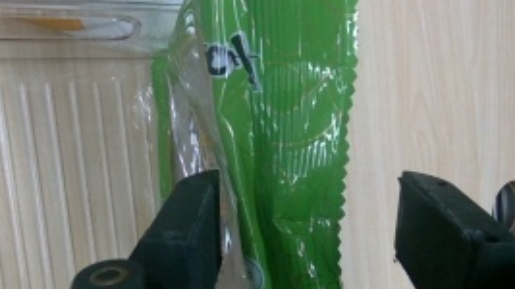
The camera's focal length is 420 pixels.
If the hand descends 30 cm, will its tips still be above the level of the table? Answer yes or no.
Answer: No
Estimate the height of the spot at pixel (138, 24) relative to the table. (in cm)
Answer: Roughly 2.4 cm
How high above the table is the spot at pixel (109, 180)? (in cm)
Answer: Roughly 0.0 cm
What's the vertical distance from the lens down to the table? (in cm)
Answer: Roughly 22.2 cm
